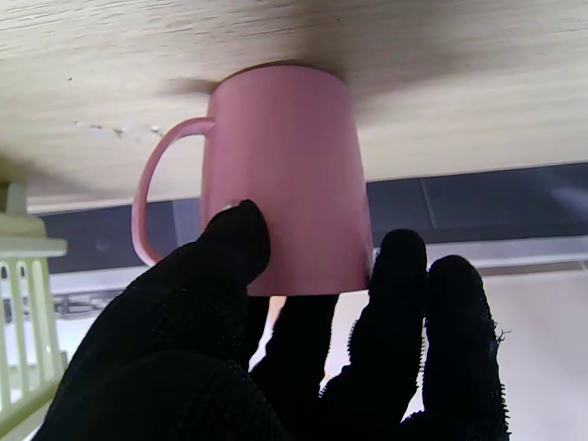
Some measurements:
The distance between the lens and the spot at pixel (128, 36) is 10.5 cm.
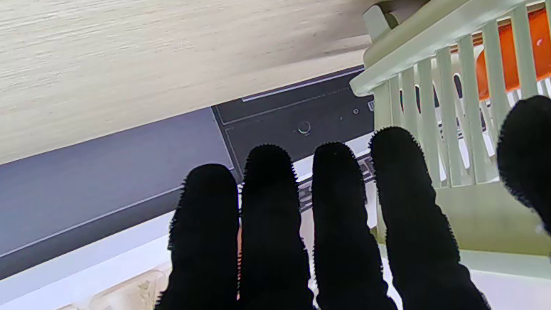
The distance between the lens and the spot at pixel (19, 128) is 34.8 cm.
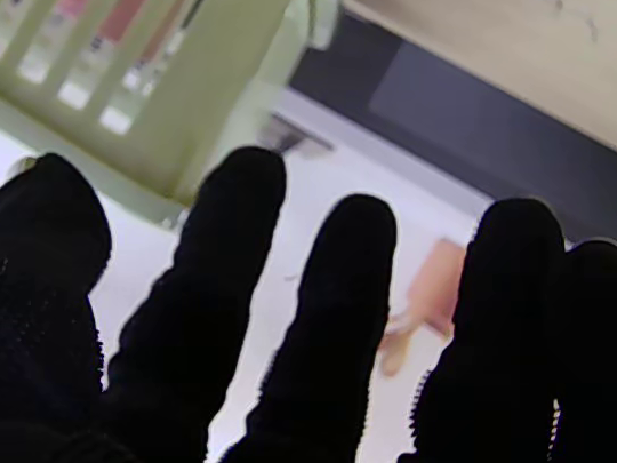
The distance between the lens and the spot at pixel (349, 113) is 69.2 cm.
